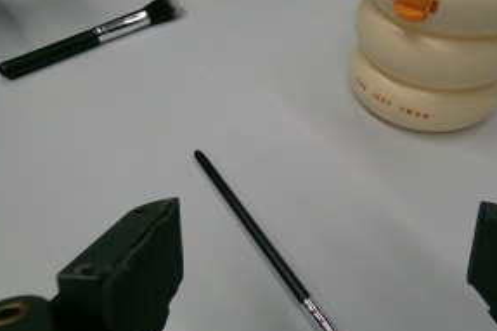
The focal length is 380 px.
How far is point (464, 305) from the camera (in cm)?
17.3
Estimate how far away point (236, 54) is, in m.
0.300
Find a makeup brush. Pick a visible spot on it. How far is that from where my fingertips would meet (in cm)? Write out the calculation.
Where the fingertips would meet: at (318, 212), depth ≈ 11.2 cm
Makeup brush: at (163, 11), depth ≈ 33.2 cm
Ahead = object depth - fingertip depth = 33.2 - 11.2 = 22.0 cm
Right of the fingertips ≈ -11.9 cm
Down from the fingertips ≈ -16.5 cm
Total distance = √(ahead² + right² + down²) = √(22.0² + (-11.9)² + (-16.5)²) = 30.0 cm
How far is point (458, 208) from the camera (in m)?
0.206
